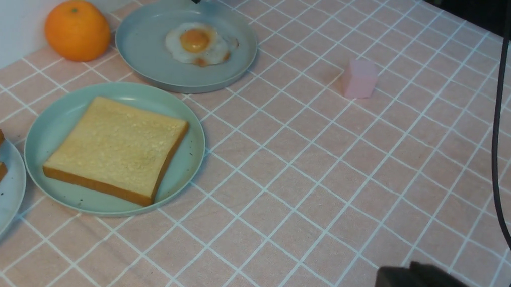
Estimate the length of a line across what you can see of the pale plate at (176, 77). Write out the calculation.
Real size ≈ 18.9 cm
Edges: (117, 46), (257, 46)
Size in pixels = 257 - 117 = 140 px
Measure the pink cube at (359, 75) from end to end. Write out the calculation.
Real size ≈ 4.8 cm
Edges: (359, 60), (359, 97)
Size in pixels = 97 - 60 = 37 px
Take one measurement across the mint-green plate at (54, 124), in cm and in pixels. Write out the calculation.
Real size ≈ 19.0 cm
Edges: (24, 149), (204, 149)
Size in pixels = 204 - 24 = 180 px
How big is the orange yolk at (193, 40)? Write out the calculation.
Real size ≈ 4.0 cm
Edges: (182, 34), (207, 47)
Size in pixels = sqrt((207 - 182)^2 + (47 - 34)^2) = 28 px
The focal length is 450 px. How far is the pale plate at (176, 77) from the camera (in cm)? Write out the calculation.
Depth = focal length * real size / size in pixels = 450 * 18.9 / 140 = 60.8 cm
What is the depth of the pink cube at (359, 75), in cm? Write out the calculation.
Depth = focal length * real size / size in pixels = 450 * 4.8 / 37 = 58.4 cm
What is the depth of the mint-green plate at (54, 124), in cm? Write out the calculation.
Depth = focal length * real size / size in pixels = 450 * 19.0 / 180 = 47.5 cm
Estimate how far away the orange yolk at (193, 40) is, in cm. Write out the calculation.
Depth = focal length * real size / size in pixels = 450 * 4.0 / 28 = 64.3 cm
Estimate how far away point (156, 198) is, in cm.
47.6
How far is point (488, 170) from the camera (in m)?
0.545
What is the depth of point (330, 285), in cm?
43.8
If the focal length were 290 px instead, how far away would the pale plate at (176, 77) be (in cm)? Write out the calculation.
Depth = focal length * real size / size in pixels = 290 * 18.9 / 140 = 39.1 cm
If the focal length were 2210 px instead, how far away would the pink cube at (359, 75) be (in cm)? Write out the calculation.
Depth = focal length * real size / size in pixels = 2210 * 4.8 / 37 = 286.7 cm
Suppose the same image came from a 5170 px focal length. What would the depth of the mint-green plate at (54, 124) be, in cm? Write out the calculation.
Depth = focal length * real size / size in pixels = 5170 * 19.0 / 180 = 545.7 cm
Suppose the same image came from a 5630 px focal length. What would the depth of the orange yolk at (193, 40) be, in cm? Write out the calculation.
Depth = focal length * real size / size in pixels = 5630 * 4.0 / 28 = 804.3 cm
